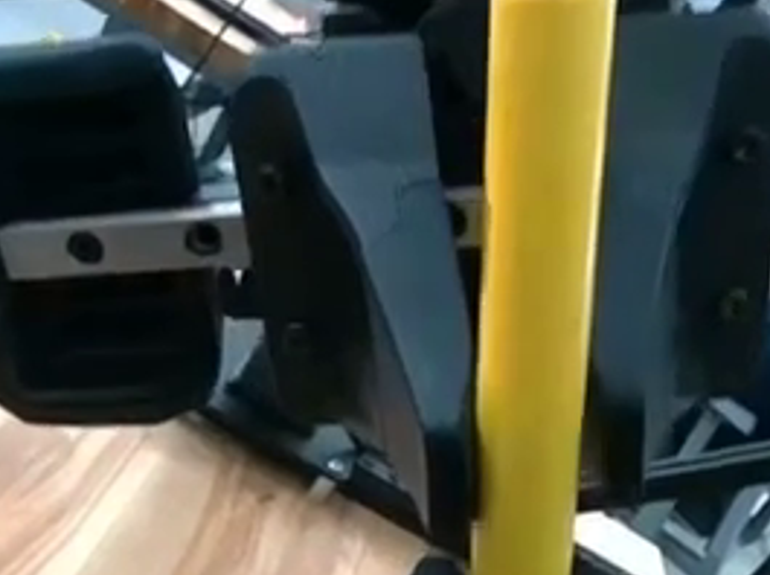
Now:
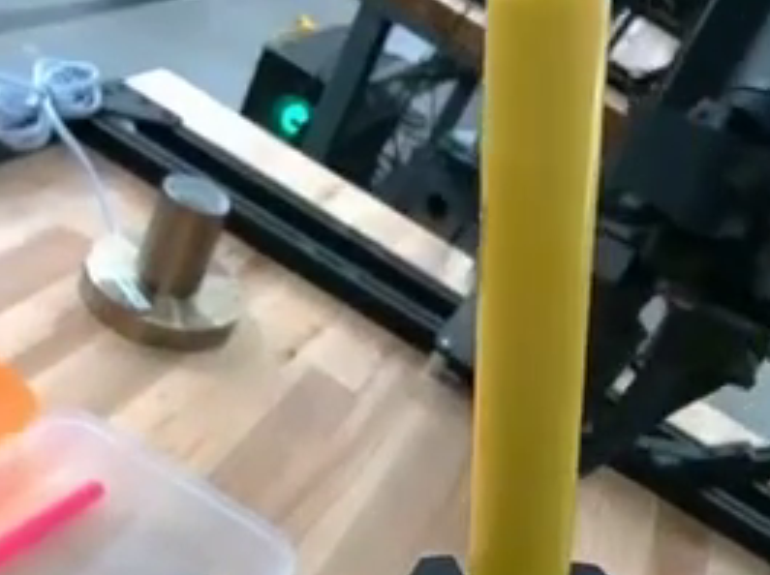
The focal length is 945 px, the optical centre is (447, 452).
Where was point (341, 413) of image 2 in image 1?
[51, 467]
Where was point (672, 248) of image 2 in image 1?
hidden
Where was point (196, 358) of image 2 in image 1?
out of view
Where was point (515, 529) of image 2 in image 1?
moved
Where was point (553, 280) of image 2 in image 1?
moved
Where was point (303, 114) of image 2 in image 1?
hidden
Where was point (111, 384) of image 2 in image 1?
out of view
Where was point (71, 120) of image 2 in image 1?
out of view
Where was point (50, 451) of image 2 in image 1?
out of view
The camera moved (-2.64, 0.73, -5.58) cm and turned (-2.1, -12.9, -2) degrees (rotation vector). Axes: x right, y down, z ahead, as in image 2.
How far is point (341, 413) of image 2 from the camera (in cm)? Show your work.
In image 1: (51, 467)
Lens distortion: small
Without the rotation = (51, 467) rotated by (2.1, 12.9, 2) degrees = (283, 423)
Parallax in x = 283 - 341 = -58 px
Pixels from centre = 283 - 447 = -164 px
Depth = (focal length * move right - pixels from centre * move ahead) / parallax = (945 * (-2.64) - (-164) * (-5.58)) / (-58) = (-2494.8 - 915.12) / (-58) = -3409.92 / (-58) = 58.8 cm
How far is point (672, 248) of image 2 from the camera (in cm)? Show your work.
In image 1: hidden, so can't triangulate
Depth by eye: about 36.0 cm
